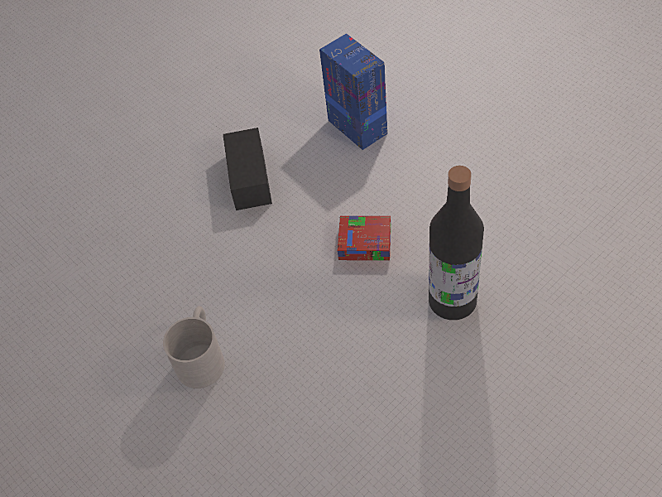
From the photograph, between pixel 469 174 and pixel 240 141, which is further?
pixel 240 141

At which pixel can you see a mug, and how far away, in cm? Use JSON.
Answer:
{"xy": [192, 345], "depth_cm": 132.4}

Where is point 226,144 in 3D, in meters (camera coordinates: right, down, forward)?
(-0.186, -0.184, 1.507)

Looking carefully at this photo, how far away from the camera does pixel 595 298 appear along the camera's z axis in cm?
132.2

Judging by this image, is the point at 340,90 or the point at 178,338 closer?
the point at 178,338

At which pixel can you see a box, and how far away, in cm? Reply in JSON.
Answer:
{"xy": [364, 238], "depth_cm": 139.3}

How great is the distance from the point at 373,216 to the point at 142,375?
452mm

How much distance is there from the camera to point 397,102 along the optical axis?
5.288 ft

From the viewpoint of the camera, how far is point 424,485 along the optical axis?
116.9 centimetres

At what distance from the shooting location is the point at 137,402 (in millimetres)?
1283

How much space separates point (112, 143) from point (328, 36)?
1.601ft

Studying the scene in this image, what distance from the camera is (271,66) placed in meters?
1.701

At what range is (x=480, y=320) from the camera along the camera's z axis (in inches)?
51.82

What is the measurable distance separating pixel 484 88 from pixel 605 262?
0.439 m

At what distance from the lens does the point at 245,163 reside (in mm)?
1477

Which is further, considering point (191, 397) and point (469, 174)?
point (191, 397)

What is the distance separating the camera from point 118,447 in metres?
1.242

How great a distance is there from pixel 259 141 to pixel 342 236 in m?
0.248

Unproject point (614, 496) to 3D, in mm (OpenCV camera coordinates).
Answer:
(380, 332, 1138)

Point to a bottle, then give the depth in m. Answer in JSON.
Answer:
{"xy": [455, 250], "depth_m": 1.172}
